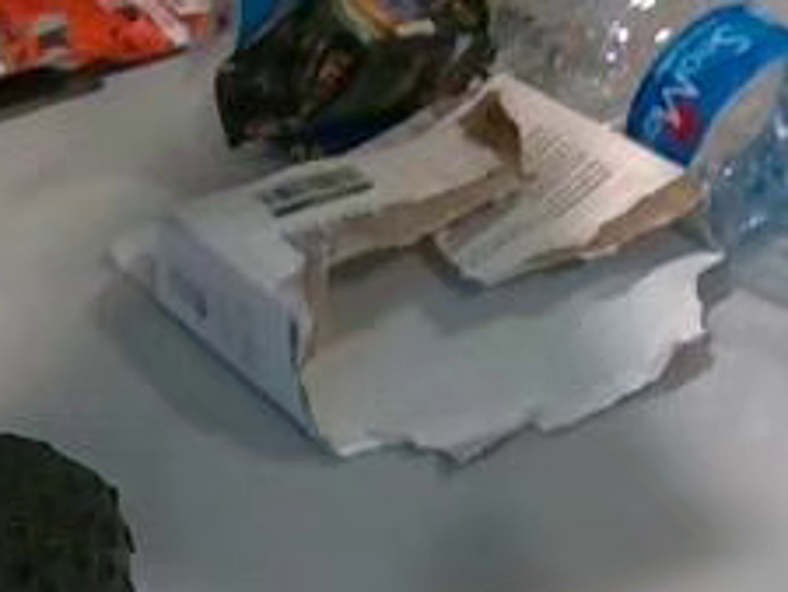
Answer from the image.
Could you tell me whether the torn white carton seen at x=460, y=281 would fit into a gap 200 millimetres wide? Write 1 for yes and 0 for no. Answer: 1
